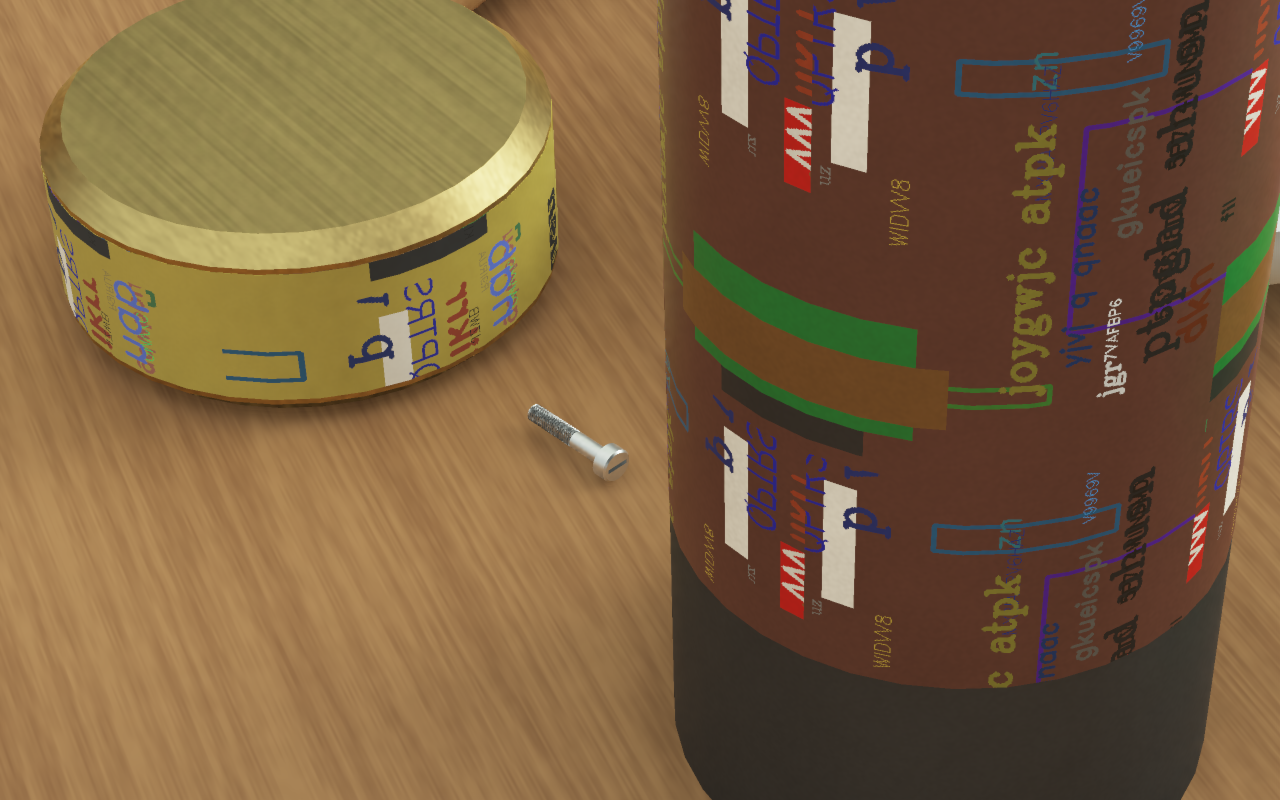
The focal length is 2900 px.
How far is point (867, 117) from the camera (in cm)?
31.3
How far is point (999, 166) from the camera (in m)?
0.31
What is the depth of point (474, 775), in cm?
40.9
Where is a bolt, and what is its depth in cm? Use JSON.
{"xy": [601, 456], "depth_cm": 45.4}
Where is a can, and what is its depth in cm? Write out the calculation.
Position in the image: (302, 195)
Edges: (48, 203), (556, 203)
Span in the image = 556 - 48 = 508 px
Real span ~ 8.3 cm
Distance from the camera = focal length * real span / span in the image = 2900 * 8.3 / 508 = 47.4 cm
